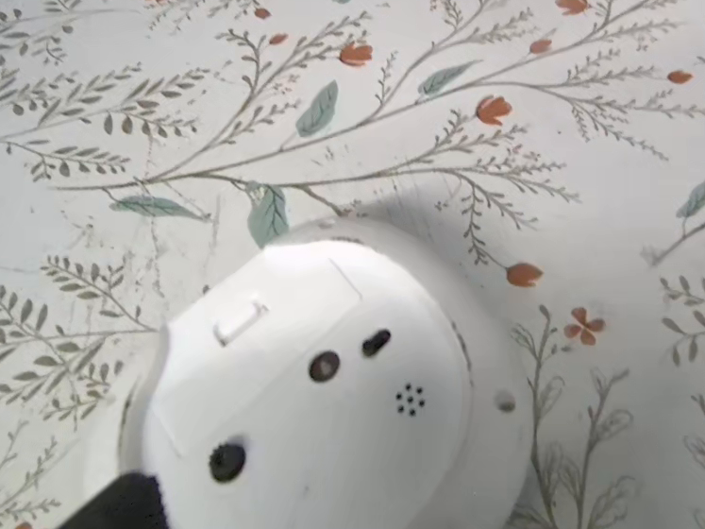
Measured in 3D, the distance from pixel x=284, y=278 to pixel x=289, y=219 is 7 cm.
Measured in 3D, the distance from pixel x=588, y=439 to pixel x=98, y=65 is 27 cm.
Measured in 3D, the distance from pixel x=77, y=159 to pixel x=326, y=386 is 18 cm.
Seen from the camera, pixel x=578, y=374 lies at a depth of 20 cm.
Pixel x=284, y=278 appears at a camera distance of 19 cm.
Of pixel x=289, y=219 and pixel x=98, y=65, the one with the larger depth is pixel x=98, y=65.
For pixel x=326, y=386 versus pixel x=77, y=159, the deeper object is pixel x=77, y=159.
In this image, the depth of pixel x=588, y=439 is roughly 19 cm.
